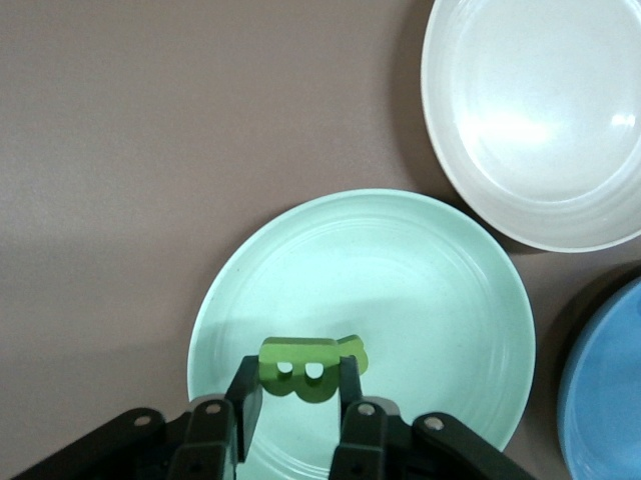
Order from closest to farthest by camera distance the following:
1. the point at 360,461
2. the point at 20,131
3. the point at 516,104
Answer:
the point at 360,461, the point at 20,131, the point at 516,104

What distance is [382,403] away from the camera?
0.504 feet

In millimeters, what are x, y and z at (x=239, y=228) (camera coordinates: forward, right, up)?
(223, -48, 9)

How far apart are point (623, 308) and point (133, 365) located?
0.303 metres

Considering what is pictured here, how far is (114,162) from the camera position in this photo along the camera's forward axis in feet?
0.688

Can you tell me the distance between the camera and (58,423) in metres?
0.218

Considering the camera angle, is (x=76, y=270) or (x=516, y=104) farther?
(x=516, y=104)

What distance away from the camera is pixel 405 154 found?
0.769 ft

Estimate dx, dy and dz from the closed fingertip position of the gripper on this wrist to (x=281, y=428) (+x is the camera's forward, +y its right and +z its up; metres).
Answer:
(0.066, -0.015, -0.048)

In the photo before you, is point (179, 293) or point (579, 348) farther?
point (579, 348)

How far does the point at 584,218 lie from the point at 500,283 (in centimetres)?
7.8

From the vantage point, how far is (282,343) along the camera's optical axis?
5.94 inches

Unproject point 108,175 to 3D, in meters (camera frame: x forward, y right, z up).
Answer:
(0.210, -0.117, 0.038)

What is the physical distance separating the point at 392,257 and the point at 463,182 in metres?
0.061

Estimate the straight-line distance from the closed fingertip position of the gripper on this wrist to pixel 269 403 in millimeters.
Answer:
74

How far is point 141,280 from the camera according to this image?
0.218 m

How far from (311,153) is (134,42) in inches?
4.37

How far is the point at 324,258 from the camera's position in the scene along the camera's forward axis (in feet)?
0.744

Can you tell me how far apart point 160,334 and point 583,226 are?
267 millimetres

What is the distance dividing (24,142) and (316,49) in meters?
0.165

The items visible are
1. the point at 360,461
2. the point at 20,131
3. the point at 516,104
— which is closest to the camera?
the point at 360,461

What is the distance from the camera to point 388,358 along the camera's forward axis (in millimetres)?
242

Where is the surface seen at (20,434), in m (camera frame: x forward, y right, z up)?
(0.215, -0.169, -0.106)

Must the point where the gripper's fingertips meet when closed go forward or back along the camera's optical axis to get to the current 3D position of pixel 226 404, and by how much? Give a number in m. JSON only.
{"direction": "back", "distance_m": 0.045}

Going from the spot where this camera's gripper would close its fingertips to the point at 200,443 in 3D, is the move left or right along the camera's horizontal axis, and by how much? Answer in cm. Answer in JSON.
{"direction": "left", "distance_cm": 2.0}

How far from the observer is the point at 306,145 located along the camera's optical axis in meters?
0.224
